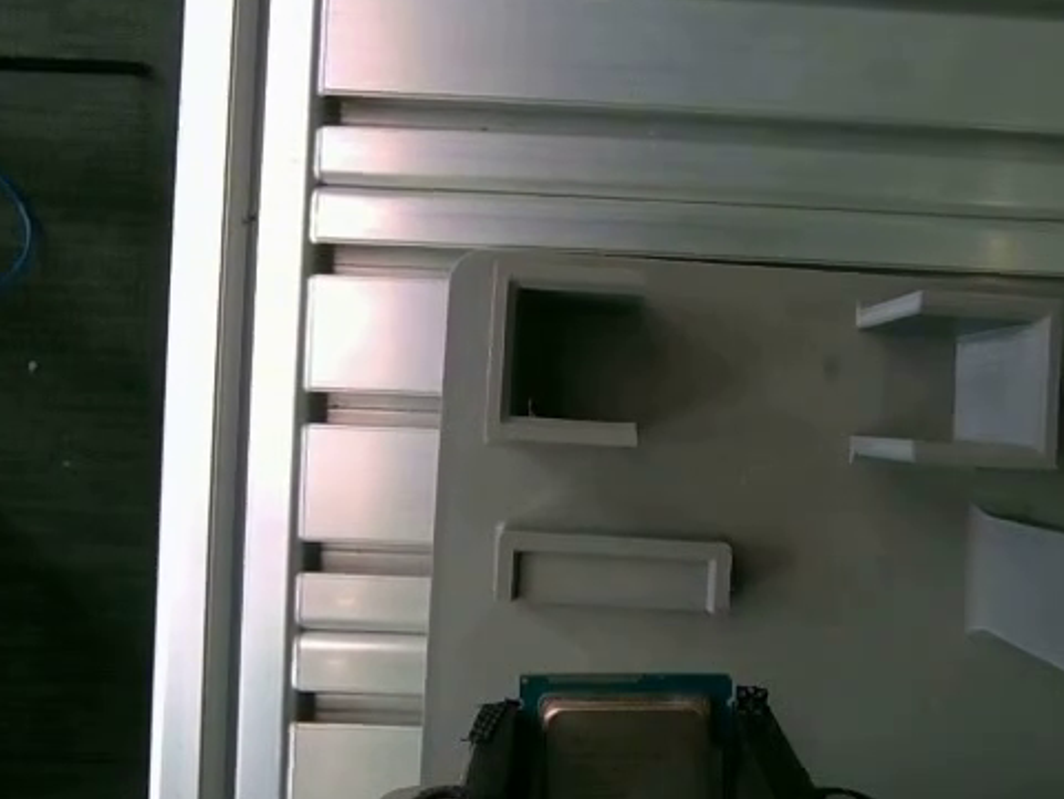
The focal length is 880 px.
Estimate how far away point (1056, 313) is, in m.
0.193
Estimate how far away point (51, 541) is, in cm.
105.9
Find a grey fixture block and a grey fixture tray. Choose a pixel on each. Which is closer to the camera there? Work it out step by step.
Grey fixture block: pixel (1005, 335), depth ~ 20.8 cm
Grey fixture tray: pixel (744, 372), depth ~ 23.0 cm
Depths: 20.8 < 23.0
Answer: grey fixture block
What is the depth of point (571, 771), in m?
0.145
